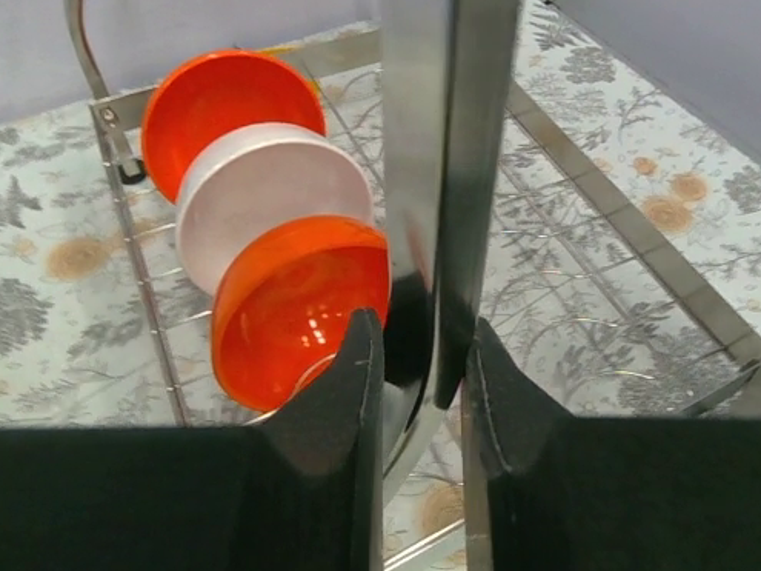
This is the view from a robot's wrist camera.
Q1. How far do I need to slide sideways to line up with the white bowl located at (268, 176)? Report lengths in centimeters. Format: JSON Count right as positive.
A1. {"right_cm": -8.9}

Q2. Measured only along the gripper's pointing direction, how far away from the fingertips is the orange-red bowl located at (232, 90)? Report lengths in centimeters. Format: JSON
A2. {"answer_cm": 23.3}

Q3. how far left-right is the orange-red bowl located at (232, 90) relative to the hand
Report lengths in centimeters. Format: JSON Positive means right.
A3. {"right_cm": -12.3}

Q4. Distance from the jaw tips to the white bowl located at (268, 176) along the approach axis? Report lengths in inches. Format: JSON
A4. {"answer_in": 6.3}

